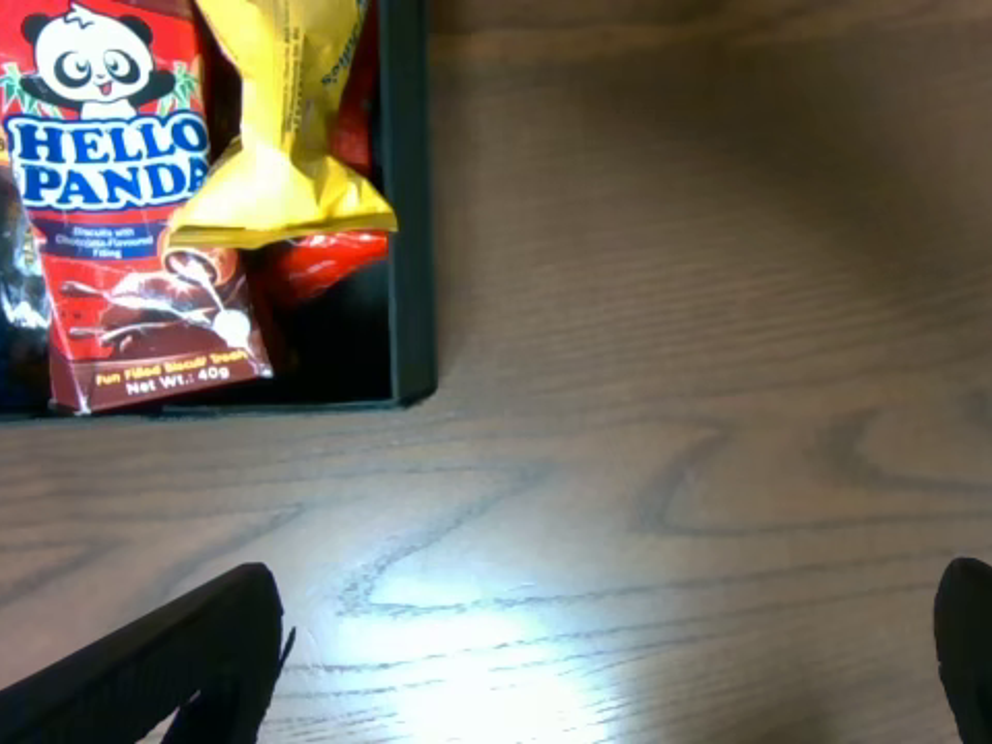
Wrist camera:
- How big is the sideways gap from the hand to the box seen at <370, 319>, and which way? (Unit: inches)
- Just about 4.0 inches left.
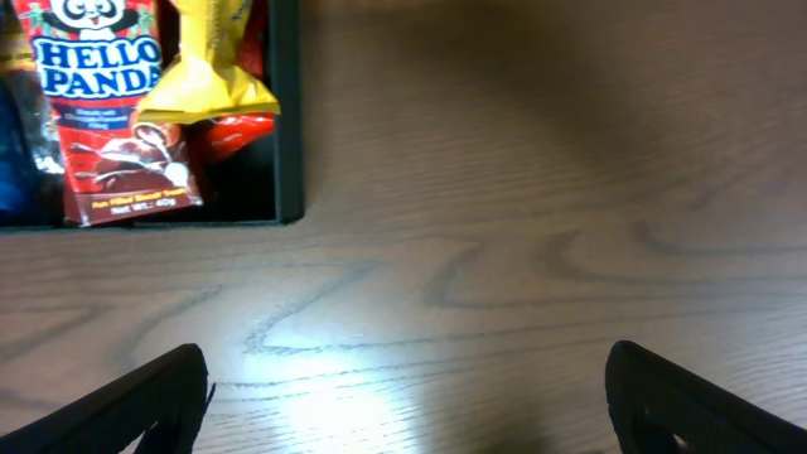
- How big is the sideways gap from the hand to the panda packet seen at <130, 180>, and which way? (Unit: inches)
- Just about 5.5 inches left.
